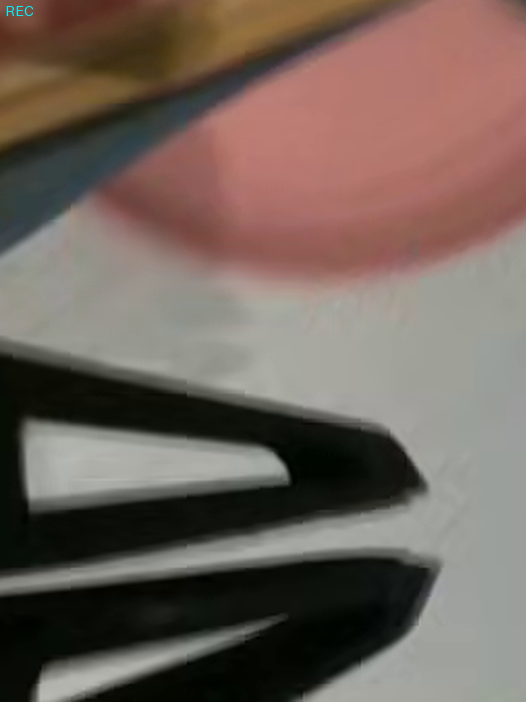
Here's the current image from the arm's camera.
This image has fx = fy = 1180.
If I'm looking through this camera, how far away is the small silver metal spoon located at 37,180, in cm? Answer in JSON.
{"answer_cm": 22.5}
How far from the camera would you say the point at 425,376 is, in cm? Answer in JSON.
{"answer_cm": 33.2}
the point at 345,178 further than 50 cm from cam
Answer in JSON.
{"answer": false}
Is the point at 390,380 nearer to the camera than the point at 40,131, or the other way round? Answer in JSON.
{"answer": "point at 40,131"}
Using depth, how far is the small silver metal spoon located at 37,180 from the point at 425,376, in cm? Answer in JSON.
{"answer_cm": 14.4}
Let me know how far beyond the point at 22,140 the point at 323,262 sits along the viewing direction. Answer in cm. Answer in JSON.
{"answer_cm": 4.3}
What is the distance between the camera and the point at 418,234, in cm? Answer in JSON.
{"answer_cm": 27.9}
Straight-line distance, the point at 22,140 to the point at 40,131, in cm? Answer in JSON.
{"answer_cm": 0.4}
